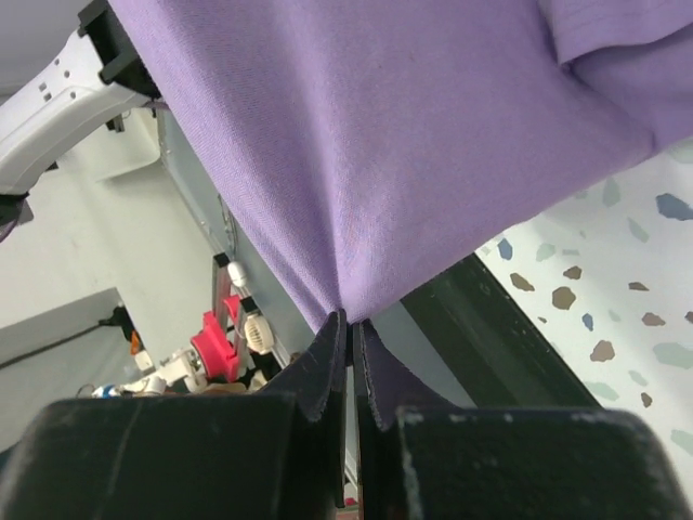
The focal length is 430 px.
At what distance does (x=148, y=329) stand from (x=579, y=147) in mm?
2587

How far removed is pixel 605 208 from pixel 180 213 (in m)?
2.867

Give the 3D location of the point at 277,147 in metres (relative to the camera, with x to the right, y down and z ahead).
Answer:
(-0.028, -0.043, 0.154)

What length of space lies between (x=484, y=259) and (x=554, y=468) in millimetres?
299

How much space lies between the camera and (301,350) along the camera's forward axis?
70.6 cm

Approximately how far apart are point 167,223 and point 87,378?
3.314ft

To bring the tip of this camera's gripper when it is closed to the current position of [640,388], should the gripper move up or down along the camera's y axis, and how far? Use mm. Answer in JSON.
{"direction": "down", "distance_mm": 56}

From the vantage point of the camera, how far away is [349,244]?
0.145 m

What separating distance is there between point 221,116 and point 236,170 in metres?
0.020

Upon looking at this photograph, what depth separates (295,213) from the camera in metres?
0.150

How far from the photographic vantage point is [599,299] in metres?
0.256

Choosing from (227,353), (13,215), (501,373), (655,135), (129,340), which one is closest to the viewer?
(655,135)

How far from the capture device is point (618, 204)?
0.225 meters

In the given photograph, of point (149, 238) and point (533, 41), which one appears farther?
point (149, 238)

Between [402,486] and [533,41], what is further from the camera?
[533,41]

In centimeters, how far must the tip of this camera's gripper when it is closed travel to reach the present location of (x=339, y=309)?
1.0

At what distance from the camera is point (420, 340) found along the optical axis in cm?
41.5

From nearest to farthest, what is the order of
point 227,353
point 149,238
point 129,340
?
point 227,353
point 129,340
point 149,238

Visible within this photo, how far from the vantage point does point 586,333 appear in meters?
0.272

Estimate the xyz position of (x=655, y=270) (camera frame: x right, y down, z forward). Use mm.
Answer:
(159, 2, 223)

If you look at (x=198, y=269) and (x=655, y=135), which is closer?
(x=655, y=135)

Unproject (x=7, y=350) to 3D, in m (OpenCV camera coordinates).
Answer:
(-1.840, 0.442, 2.223)

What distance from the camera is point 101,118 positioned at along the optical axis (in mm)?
415

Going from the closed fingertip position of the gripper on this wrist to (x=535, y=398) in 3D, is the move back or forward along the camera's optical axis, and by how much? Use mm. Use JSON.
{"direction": "back", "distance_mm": 116}

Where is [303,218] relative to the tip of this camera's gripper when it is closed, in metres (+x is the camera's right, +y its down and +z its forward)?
(-0.017, -0.035, 0.001)

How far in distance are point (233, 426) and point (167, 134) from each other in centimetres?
95.0

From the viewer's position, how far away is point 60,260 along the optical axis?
7.775ft
